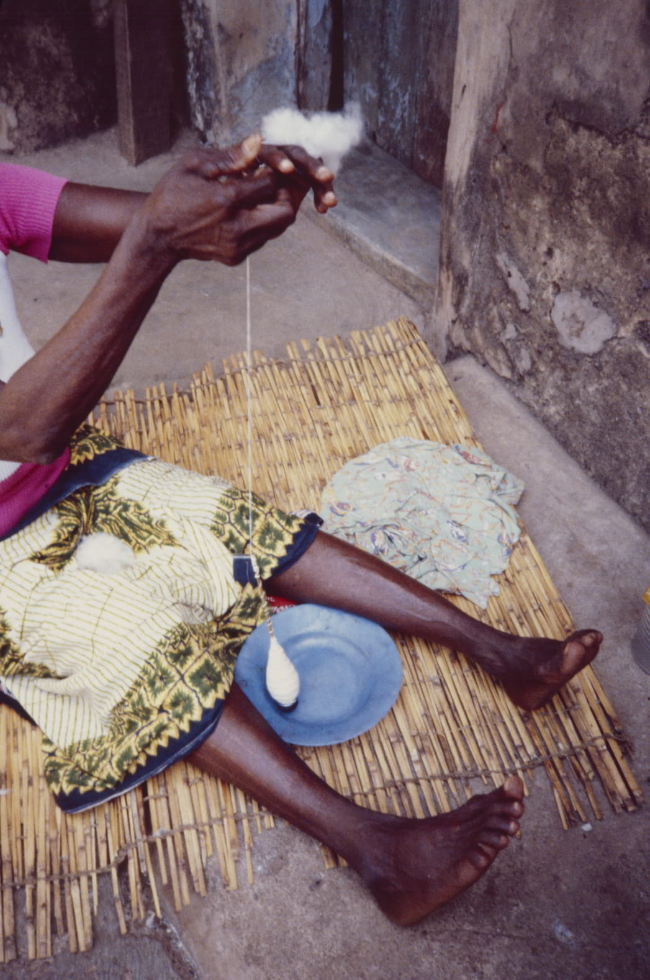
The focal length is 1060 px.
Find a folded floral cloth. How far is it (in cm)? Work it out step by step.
Pixel: (428, 512)
Endpoints: (333, 479), (514, 542)
Size in the image = √((514 − 333)² + (542 − 479)²) = 192 px
Real size ≈ 31.2 cm
Distance from the camera = focal length × real size / size in the image = 1060 × 31.2 / 192 = 172.2 cm
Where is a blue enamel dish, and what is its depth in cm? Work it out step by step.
Pixel: (325, 673)
Endpoints: (236, 665), (401, 683)
Size in the image = √((401 − 236)² + (683 − 665)²) = 166 px
Real size ≈ 22.2 cm
Distance from the camera = focal length × real size / size in the image = 1060 × 22.2 / 166 = 141.8 cm
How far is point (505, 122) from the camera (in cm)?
175.5
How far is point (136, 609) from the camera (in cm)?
126.0
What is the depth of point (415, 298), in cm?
229.8
